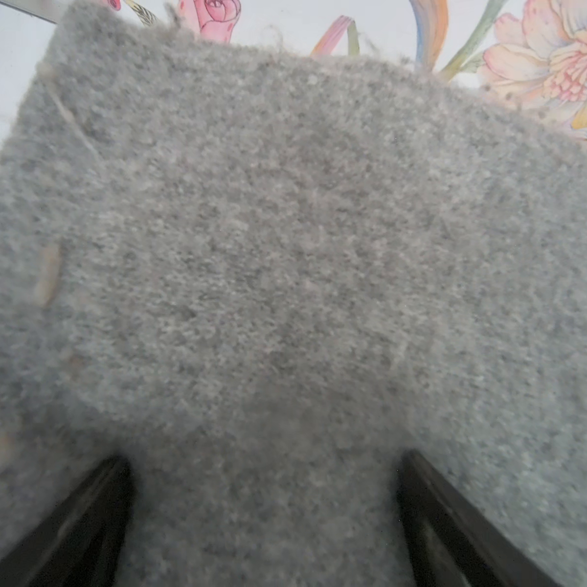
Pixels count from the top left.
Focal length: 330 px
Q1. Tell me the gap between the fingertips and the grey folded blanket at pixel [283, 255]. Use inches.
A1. The grey folded blanket at pixel [283, 255] is 2.4 inches away.

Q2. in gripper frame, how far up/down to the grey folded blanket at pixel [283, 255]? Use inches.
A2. The up/down move of the end effector in its own frame that lines it up with the grey folded blanket at pixel [283, 255] is 1.9 inches up.

